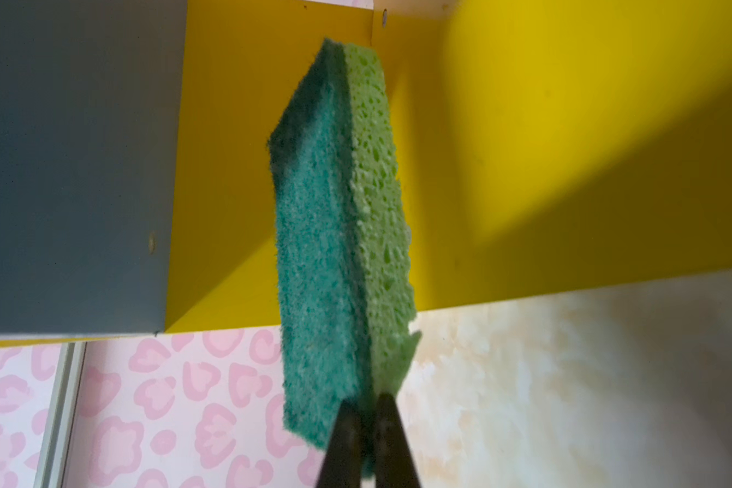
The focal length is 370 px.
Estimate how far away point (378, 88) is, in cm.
11.1
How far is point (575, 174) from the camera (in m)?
0.086
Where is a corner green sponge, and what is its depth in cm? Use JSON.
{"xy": [343, 233], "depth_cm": 9.7}
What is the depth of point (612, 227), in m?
0.078
